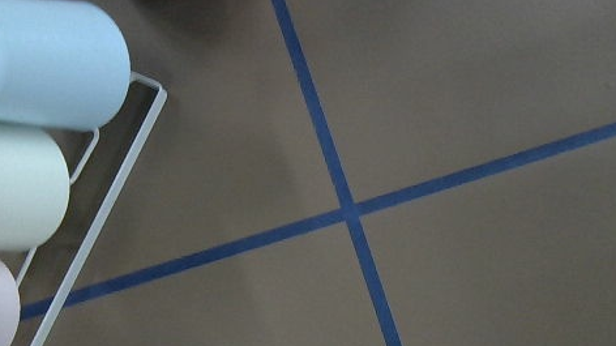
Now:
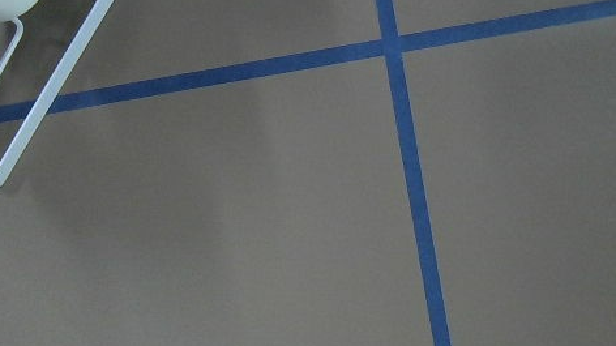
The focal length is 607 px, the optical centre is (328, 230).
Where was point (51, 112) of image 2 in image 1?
[66, 306]
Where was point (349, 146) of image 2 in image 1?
[325, 301]
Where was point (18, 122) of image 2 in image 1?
[39, 318]
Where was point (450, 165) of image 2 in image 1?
[414, 305]
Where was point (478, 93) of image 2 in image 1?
[428, 241]
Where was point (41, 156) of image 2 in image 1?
[60, 345]
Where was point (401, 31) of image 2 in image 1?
[356, 200]
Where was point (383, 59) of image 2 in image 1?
[344, 224]
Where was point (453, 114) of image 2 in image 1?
[410, 262]
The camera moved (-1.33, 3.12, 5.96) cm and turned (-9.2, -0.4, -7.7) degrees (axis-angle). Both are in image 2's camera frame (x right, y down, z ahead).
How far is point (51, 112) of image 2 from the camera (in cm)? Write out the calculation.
In image 1: (66, 306)
Lens distortion: small
Without the rotation = (66, 306) rotated by (9.2, 0.4, 7.7) degrees = (70, 173)
Shift in y = 173 - 112 = 61 px
Pixels from centre = 173 - 230 = -57 px
Depth = (focal length * move down - pixels from centre * move ahead) / shift = (607 * 3.12 - (-57) * 5.96) / 61 = (1893.84 - (-339.72)) / 61 = 2233.56 / 61 = 36.6 cm
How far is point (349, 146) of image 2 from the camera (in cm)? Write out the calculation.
In image 1: (325, 301)
Lens distortion: small
Without the rotation = (325, 301) rotated by (9.2, 0.4, 7.7) degrees = (326, 203)
Shift in y = 203 - 146 = 57 px
Pixels from centre = 203 - 230 = -27 px
Depth = (focal length * move down - pixels from centre * move ahead) / shift = (607 * 3.12 - (-27) * 5.96) / 57 = (1893.84 - (-160.92)) / 57 = 2054.76 / 57 = 36.0 cm
